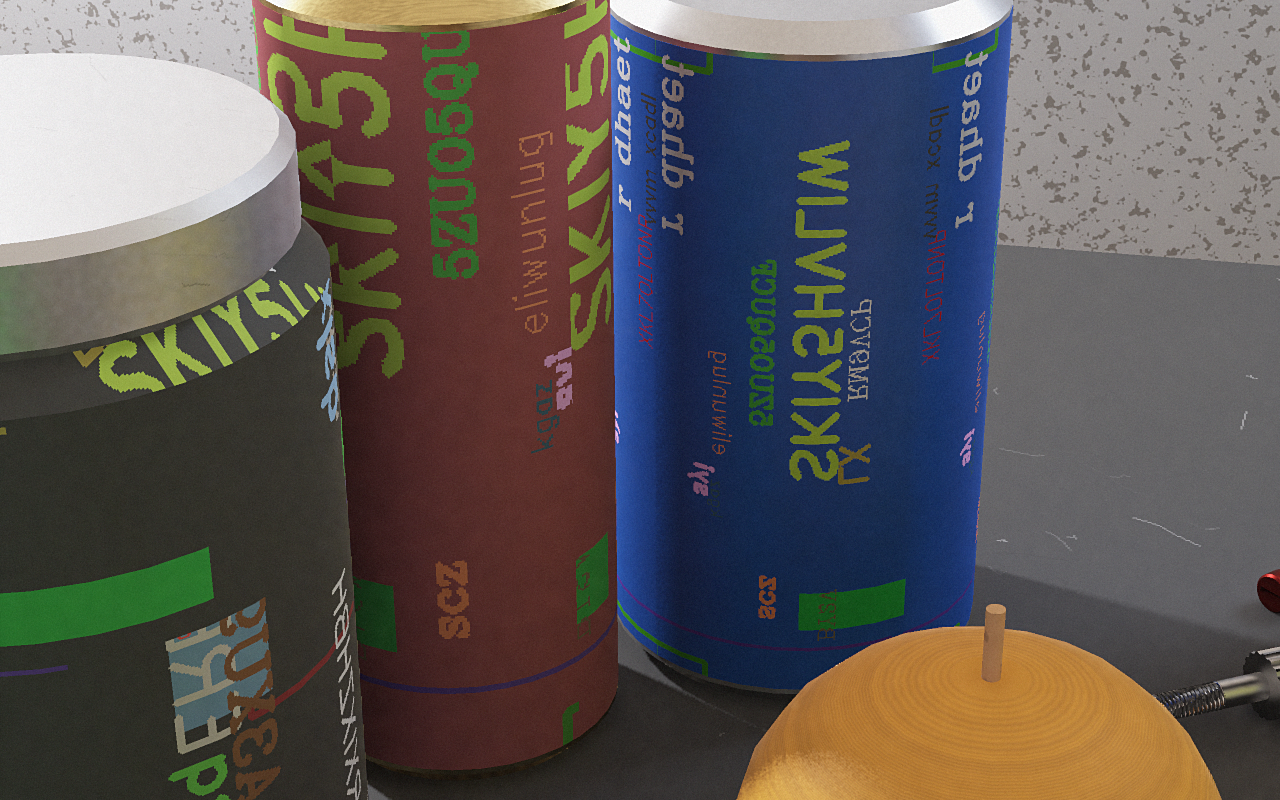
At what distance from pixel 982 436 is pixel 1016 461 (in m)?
0.081

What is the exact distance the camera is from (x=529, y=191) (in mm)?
334

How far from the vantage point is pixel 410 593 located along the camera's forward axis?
0.359m

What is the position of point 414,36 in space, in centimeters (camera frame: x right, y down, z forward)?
(-3.1, -5.0, 31.9)

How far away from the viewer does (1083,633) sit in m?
0.419

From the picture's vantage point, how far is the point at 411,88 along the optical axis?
322 millimetres

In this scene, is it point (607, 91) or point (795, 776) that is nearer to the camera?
point (795, 776)

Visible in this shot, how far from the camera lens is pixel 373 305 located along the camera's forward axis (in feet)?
1.110

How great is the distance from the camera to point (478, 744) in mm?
372

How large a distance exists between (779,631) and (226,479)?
0.422 feet

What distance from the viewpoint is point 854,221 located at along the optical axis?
35.6 centimetres

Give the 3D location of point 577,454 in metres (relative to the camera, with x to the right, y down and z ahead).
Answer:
(-0.010, 0.009, 0.359)

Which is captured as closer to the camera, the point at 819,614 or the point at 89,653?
the point at 89,653

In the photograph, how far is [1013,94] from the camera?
750 millimetres

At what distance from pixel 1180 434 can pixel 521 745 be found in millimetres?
183

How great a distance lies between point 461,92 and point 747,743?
0.420 feet

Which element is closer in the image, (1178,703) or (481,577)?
(481,577)
